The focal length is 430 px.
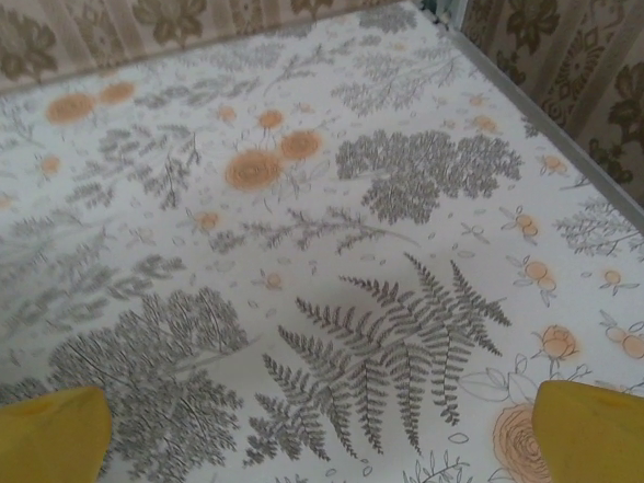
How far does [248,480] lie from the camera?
0.642 ft

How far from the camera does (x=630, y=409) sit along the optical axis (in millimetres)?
75

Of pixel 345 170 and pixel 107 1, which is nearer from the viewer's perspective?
pixel 345 170

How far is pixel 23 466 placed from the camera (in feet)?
0.223

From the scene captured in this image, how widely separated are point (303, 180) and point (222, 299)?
0.338ft

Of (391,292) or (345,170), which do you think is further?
(345,170)

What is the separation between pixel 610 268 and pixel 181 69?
36.5cm

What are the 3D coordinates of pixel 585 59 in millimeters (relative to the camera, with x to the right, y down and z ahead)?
(209, -145, 339)

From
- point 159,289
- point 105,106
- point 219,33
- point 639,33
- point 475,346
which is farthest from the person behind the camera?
point 219,33

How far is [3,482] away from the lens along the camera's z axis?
0.064 m

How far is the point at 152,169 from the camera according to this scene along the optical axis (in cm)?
31.1

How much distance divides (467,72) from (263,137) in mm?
184

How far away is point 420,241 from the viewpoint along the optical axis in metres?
0.268

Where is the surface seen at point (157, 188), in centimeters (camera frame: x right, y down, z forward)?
(-11.7, -3.7, 30.0)

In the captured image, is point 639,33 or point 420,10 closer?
point 639,33

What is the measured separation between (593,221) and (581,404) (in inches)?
9.21

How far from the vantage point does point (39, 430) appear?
7.2cm

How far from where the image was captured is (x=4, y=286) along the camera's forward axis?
0.259 metres

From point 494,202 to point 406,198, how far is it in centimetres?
5.8

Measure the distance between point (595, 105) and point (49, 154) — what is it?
0.432 meters

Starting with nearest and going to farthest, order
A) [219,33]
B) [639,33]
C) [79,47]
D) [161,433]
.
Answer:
[161,433] < [639,33] < [79,47] < [219,33]

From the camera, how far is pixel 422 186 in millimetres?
294

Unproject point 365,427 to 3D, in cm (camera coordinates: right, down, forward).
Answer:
(2.1, 9.0, 20.7)
